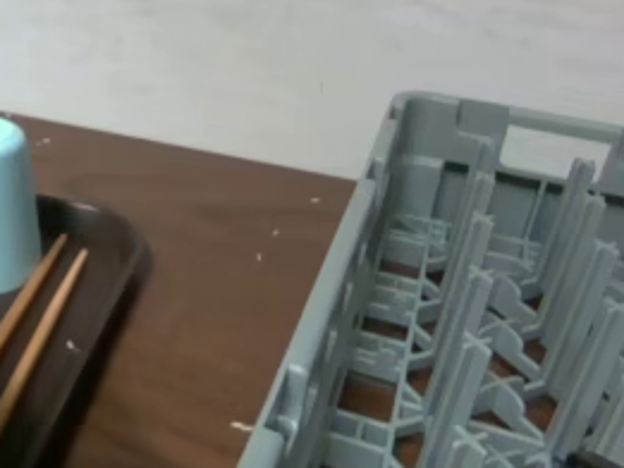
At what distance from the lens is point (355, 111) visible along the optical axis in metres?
0.613

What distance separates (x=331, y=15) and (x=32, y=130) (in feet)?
0.852

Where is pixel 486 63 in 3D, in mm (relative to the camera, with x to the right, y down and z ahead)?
(119, -121, 585)

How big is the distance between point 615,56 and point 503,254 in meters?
0.166

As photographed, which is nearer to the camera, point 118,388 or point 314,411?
point 314,411

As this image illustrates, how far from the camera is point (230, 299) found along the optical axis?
0.452 meters

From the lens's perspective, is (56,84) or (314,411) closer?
(314,411)

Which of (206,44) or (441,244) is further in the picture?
(206,44)

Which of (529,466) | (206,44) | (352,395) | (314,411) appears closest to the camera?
(314,411)

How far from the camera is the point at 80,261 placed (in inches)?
17.42

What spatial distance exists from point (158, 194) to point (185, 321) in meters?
0.159

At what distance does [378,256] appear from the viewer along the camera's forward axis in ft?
1.560

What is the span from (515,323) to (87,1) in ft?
1.317

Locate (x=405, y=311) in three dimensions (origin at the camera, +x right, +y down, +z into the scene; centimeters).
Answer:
(4.9, 4.3, 45.0)

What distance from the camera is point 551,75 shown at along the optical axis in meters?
0.583

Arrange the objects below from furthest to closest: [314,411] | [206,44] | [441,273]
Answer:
[206,44], [441,273], [314,411]

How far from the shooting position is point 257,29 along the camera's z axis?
23.45 inches

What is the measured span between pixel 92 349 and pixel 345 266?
0.146 m

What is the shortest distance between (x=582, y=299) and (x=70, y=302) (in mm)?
256

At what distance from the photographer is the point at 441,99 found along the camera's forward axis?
0.514 metres

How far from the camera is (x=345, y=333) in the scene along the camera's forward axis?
1.140ft

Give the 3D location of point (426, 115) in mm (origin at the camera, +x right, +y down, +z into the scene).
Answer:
(69, -75, 514)

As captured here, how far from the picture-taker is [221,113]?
2.064ft
